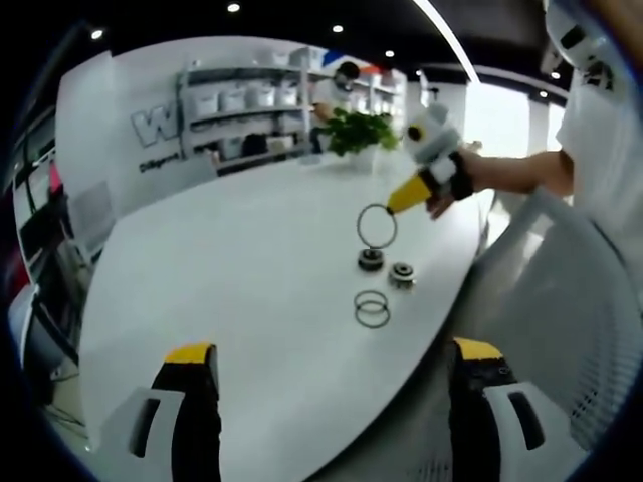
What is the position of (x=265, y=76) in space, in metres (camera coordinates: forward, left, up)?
(2.006, 0.799, 2.159)

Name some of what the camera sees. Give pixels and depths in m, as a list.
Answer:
- leafy green plant [357, 132]: 0.831 m

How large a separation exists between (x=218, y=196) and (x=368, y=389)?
2.568 ft

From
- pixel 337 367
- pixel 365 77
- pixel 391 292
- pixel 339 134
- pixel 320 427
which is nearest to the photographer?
pixel 320 427

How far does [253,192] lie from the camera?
2.367 ft

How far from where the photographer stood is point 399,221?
478mm

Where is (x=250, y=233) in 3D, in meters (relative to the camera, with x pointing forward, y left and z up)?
(0.448, 0.171, 0.028)

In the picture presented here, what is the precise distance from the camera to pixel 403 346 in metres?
0.211

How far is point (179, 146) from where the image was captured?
6.052ft

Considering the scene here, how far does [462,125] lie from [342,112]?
4704 millimetres

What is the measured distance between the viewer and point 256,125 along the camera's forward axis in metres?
2.448

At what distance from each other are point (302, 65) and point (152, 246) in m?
2.612

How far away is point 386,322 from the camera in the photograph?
0.242 meters

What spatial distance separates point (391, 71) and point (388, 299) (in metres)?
4.889

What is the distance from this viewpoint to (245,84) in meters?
2.020

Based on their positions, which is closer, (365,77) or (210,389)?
(210,389)

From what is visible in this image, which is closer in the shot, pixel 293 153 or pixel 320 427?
pixel 320 427

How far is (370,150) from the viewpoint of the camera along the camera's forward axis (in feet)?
2.924
